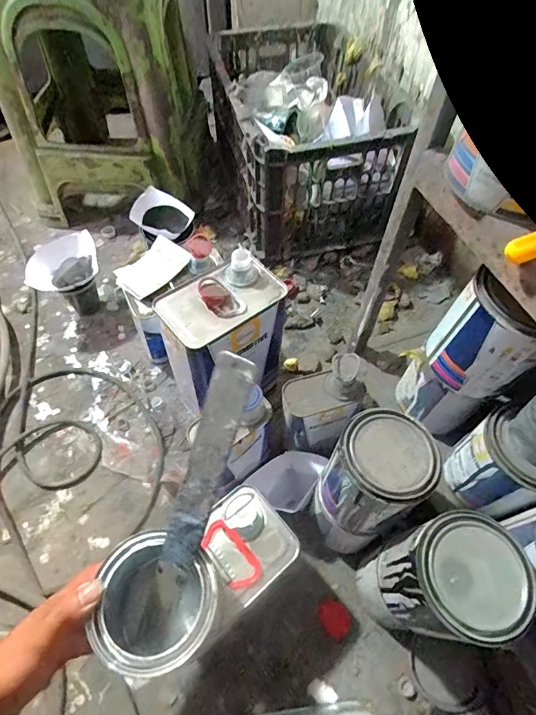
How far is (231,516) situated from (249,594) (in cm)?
9.1

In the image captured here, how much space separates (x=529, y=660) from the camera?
47.2 centimetres

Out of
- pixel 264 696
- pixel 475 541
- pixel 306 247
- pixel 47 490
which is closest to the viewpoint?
pixel 475 541

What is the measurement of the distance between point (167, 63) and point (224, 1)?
2.142ft

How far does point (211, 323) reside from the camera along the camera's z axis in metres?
0.543

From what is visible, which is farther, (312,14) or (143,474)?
(312,14)

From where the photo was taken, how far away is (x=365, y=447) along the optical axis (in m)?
0.440

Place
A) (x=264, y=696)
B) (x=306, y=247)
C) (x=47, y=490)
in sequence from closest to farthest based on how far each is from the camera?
(x=264, y=696) < (x=47, y=490) < (x=306, y=247)

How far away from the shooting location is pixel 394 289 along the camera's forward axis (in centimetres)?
91.4

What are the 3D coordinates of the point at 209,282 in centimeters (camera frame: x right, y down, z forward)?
(-8.0, -10.4, 56.4)

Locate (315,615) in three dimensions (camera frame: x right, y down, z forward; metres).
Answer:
(0.067, 0.364, 0.577)

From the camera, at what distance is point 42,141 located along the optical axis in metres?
0.887

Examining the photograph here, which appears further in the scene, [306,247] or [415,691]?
[306,247]

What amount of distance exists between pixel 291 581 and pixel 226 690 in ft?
0.499

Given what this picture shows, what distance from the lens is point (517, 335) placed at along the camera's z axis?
0.382m

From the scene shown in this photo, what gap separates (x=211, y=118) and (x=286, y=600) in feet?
3.937

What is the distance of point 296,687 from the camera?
0.533 m

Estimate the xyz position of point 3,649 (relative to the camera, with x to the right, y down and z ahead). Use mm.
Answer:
(-214, 236, 330)

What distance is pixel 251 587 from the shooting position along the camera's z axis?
18.61 inches

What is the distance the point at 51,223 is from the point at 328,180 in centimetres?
66.7

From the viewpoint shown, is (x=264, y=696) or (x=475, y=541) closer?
(x=475, y=541)

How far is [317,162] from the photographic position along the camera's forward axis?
2.483 feet

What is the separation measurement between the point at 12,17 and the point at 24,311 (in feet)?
1.695
